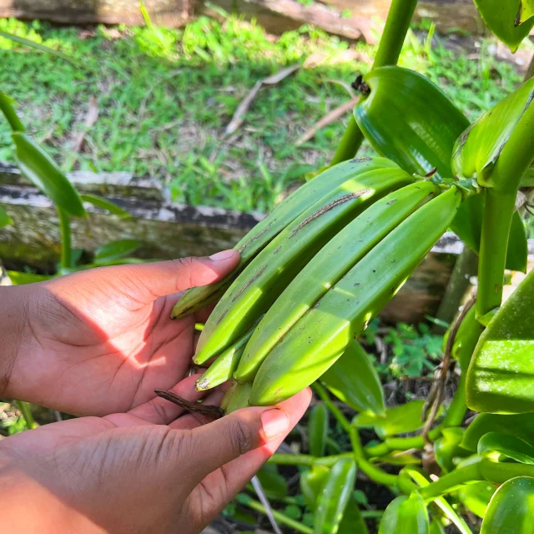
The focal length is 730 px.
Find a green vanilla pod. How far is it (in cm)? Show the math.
Pixel: (276, 228)
Endpoints: (171, 316), (383, 158)
Size in pixels = sqrt((383 - 171)**2 + (316 - 158)**2) = 264 px
True size ~ 12.9 cm
Distance = focal length * true size / size in pixels = 730 * 12.9 / 264 = 35.7 cm
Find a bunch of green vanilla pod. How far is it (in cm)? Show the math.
Pixel: (315, 278)
Endpoints: (198, 388), (420, 178)
Size in pixels = sqrt((420 - 198)**2 + (388 - 178)**2) = 306 px
True size ~ 13.6 cm
Distance = focal length * true size / size in pixels = 730 * 13.6 / 306 = 32.4 cm
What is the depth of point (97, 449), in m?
0.327
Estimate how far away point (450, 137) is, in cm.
36.0
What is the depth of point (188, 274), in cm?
38.9
